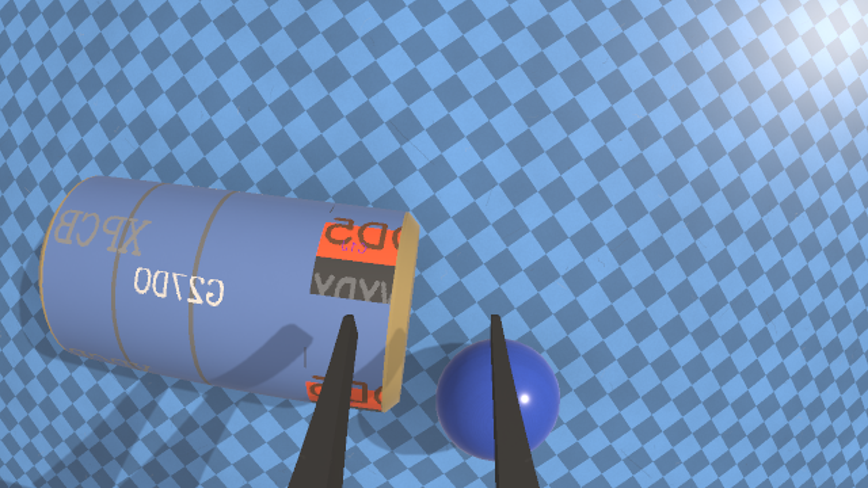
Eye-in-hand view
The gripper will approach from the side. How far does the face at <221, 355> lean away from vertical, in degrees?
approx. 68°

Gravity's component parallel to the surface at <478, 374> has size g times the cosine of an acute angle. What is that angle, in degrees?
approx. 38°

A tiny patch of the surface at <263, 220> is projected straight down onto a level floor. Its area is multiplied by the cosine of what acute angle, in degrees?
approx. 56°

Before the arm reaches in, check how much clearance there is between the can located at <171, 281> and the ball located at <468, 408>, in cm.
approx. 1.3 cm

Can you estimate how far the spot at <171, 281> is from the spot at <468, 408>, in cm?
approx. 10.1 cm

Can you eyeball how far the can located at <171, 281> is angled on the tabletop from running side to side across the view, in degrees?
approx. 7°

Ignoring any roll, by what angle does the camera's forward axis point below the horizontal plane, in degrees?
approx. 82°

